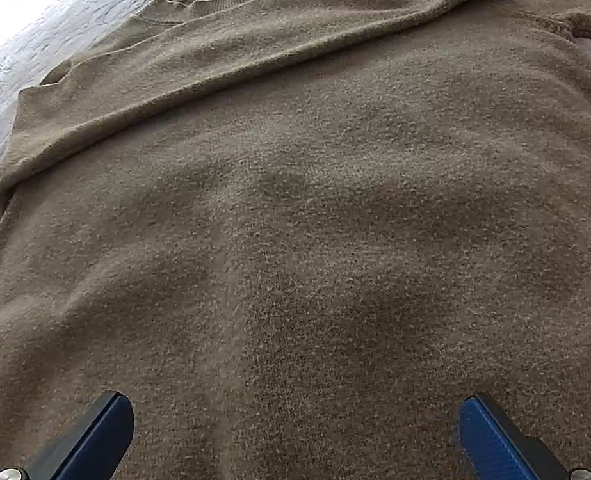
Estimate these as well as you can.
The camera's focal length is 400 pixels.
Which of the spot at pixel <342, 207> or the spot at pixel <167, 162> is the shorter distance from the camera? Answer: The spot at pixel <342, 207>
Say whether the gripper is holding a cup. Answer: No, it isn't
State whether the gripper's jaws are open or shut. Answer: Open
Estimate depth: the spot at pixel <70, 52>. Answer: 14.0 in
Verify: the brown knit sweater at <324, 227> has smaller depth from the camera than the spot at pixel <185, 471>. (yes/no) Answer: No
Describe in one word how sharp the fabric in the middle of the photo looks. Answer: Clear
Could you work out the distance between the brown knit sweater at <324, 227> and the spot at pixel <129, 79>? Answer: 8.4 in
